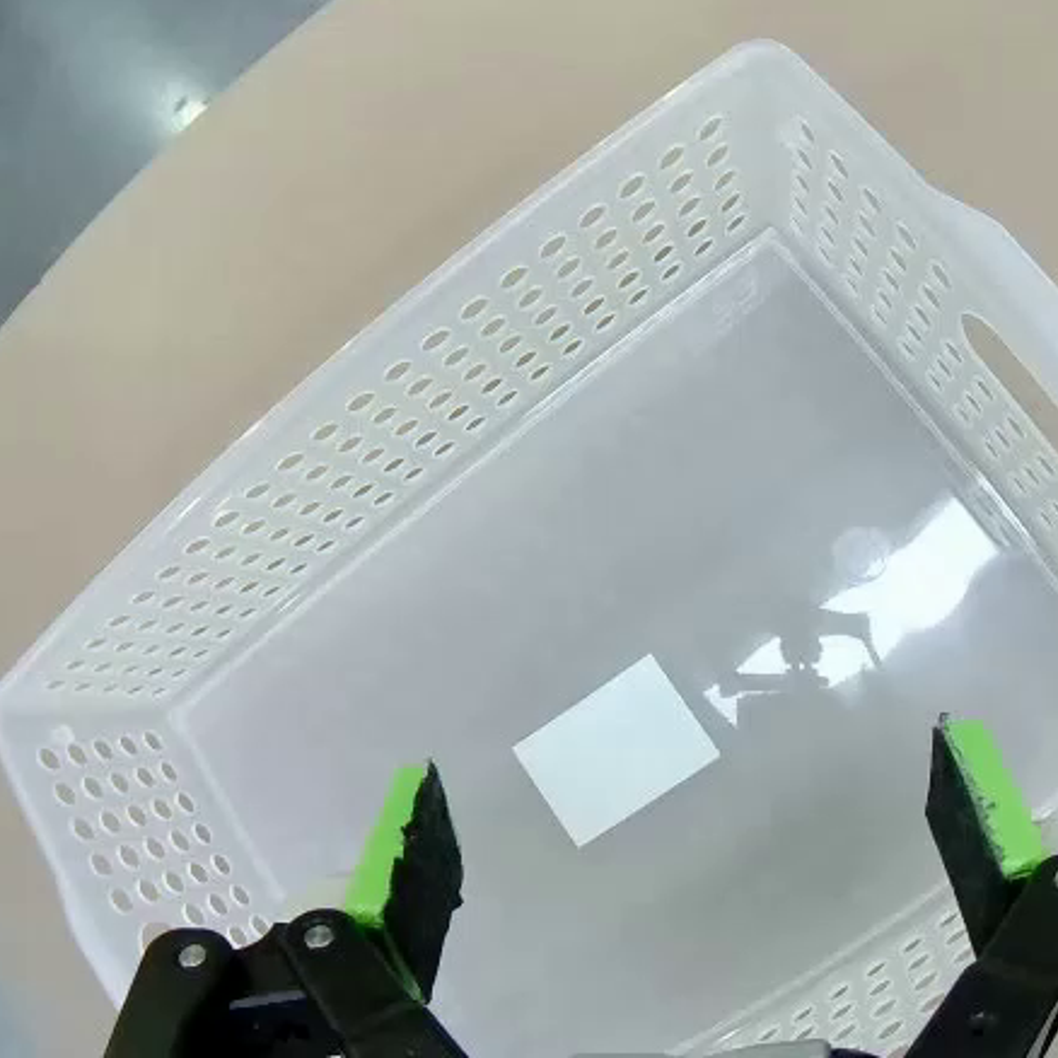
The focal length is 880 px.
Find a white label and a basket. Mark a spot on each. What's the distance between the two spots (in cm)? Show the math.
White label: at (619, 745), depth ≈ 25.5 cm
Basket: at (607, 262), depth ≈ 24.0 cm
Offset in the image plane ≈ 14.0 cm
Depth offset = 25.5 - 24.0 = 1.5 cm
Straight-line distance = √(offset in the image plane² + depth offset²) = √(14.0² + 1.5²) = 14.1 cm
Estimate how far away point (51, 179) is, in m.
1.402
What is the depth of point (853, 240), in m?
0.237
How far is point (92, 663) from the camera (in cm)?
23.0
